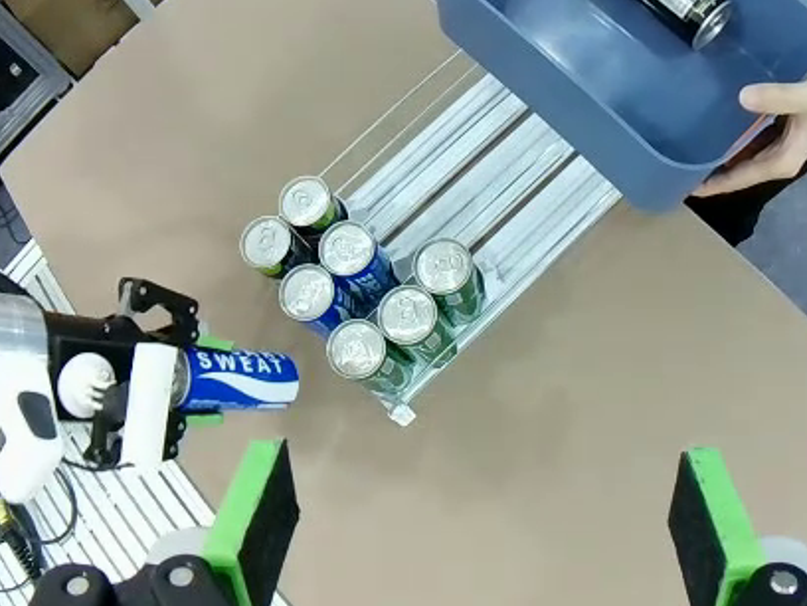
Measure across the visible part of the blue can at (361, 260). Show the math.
Actual span ≈ 4.8 cm
Opposite edges: (337, 280), (379, 247)
Apparent span = √((379 - 337)² + (280 - 247)²) = 53 px
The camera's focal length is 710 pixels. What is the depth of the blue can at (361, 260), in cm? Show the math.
Distance = focal length × actual span / apparent span = 710 × 4.8 / 53 = 64.3 cm
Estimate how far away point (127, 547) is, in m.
0.84
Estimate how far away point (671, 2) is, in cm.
53.5
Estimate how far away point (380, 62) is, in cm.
84.5
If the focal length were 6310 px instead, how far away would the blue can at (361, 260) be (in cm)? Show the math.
Distance = focal length × actual span / apparent span = 6310 × 4.8 / 53 = 571.5 cm
